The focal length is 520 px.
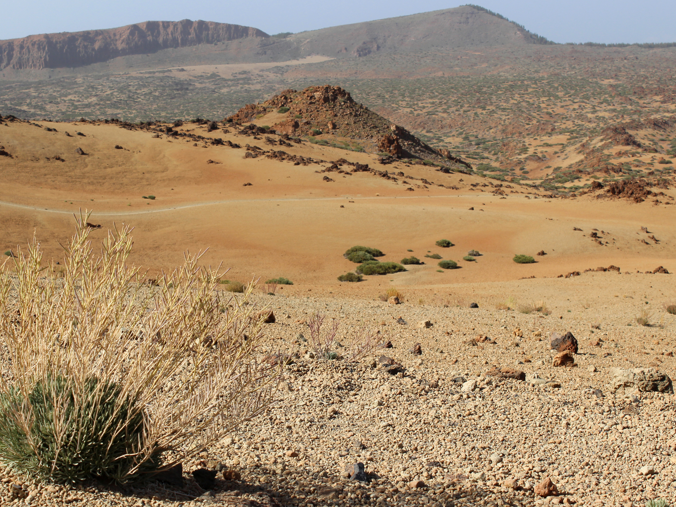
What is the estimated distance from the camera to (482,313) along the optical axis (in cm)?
1019

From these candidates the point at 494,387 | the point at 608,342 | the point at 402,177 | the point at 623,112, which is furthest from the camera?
the point at 623,112

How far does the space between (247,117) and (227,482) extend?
56.5 m

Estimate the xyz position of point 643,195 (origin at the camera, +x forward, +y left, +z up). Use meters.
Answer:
(34.33, -19.02, 3.66)

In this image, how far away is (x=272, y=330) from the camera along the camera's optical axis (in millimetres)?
7666

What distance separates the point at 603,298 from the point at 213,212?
18113 millimetres

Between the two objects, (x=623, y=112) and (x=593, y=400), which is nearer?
(x=593, y=400)

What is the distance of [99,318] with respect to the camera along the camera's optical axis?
9.56 feet

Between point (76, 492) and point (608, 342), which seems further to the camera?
point (608, 342)

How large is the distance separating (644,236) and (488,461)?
2610cm

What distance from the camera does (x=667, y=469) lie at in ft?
14.1

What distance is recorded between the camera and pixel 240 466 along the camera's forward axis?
3.98m

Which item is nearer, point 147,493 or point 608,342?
point 147,493

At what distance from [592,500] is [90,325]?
145 inches

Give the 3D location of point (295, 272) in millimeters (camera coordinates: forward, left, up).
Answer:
(18858, 1557, -686)

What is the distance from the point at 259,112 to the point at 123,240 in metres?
57.4

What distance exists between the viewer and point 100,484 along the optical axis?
3.07 metres

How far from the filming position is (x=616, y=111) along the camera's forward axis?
76231 mm

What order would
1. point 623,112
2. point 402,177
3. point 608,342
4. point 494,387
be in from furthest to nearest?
point 623,112 > point 402,177 > point 608,342 > point 494,387

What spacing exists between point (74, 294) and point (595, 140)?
6655 cm

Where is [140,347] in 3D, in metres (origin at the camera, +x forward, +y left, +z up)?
(3.07, 1.19, -0.57)

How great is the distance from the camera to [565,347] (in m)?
7.55

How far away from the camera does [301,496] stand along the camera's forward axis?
11.9ft
